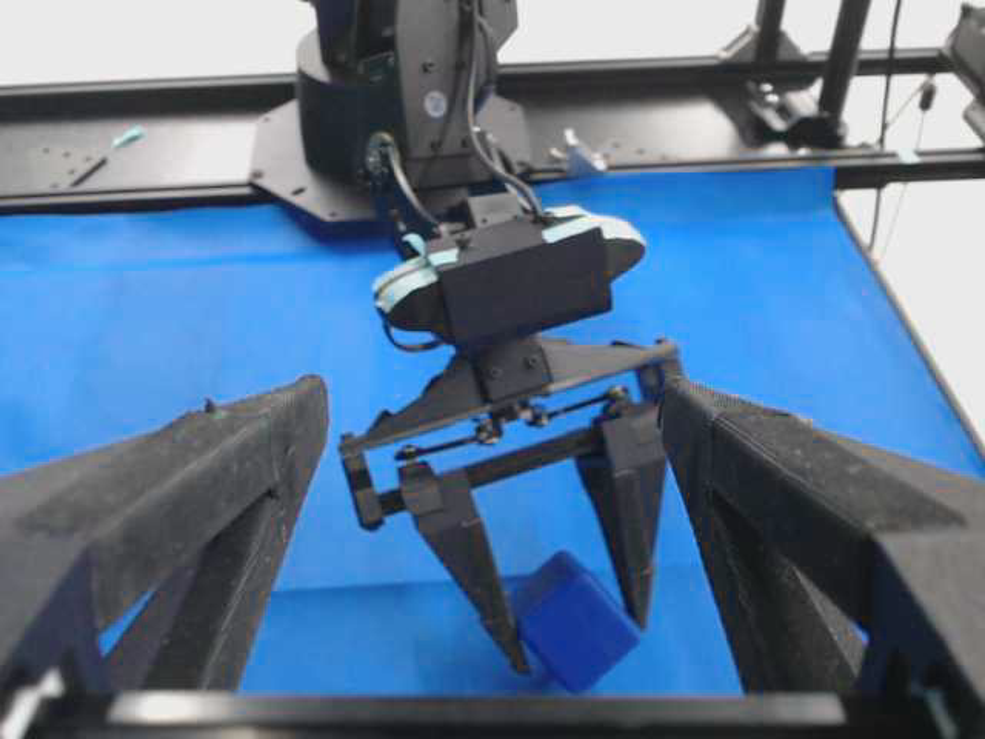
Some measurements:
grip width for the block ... 2 inches
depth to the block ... 16 inches
